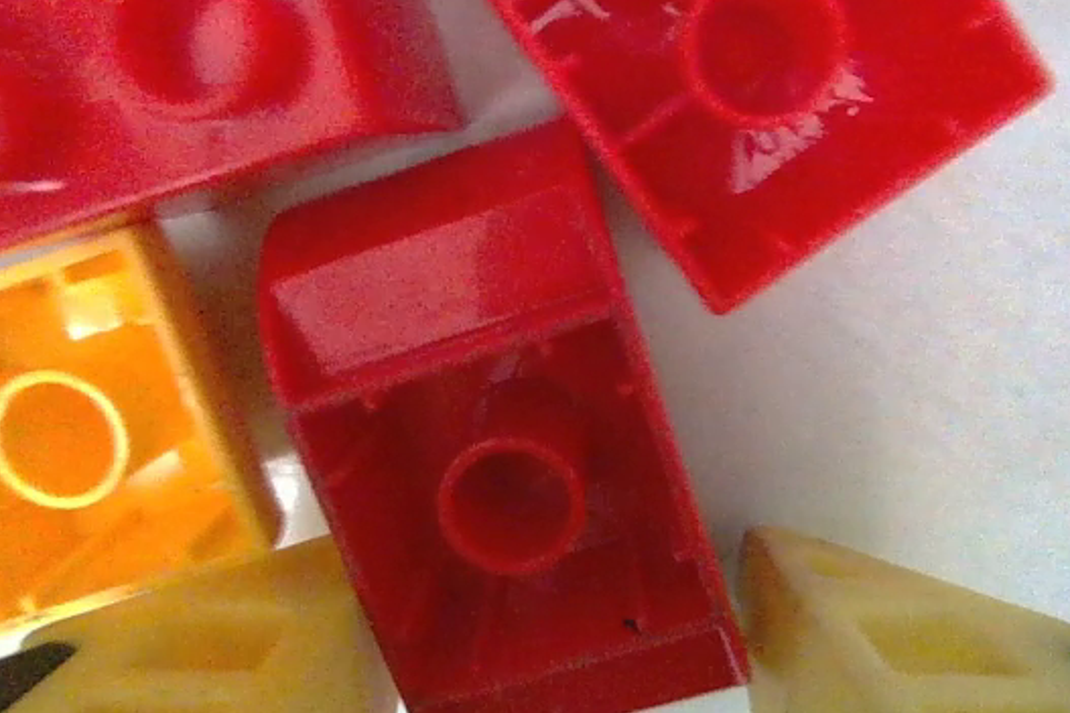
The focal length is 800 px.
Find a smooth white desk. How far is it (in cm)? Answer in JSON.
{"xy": [1056, 362], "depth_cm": 8.9}
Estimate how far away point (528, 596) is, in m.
0.076
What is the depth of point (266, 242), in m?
0.071
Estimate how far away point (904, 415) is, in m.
0.091
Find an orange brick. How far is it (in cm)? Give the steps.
Pixel: (61, 441)
Edges: (2, 273), (102, 593)
Span in the image = √((102 − 2)² + (593 − 273)²) = 335 px
Real span ≈ 3.2 cm
Distance = focal length × real span ÷ span in the image = 800 × 3.2 ÷ 335 = 7.6 cm
